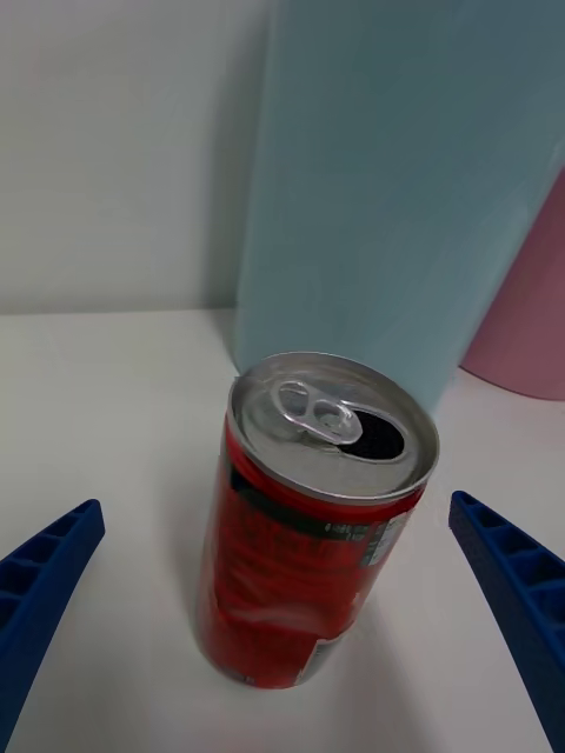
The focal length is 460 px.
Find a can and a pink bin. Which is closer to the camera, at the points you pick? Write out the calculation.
Can: pixel (312, 479), depth ≈ 9.7 cm
Pink bin: pixel (523, 338), depth ≈ 31.7 cm
Compare the depths: 9.7 < 31.7
Closer: can
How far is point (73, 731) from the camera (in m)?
0.135
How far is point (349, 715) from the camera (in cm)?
15.0
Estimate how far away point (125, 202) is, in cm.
29.0
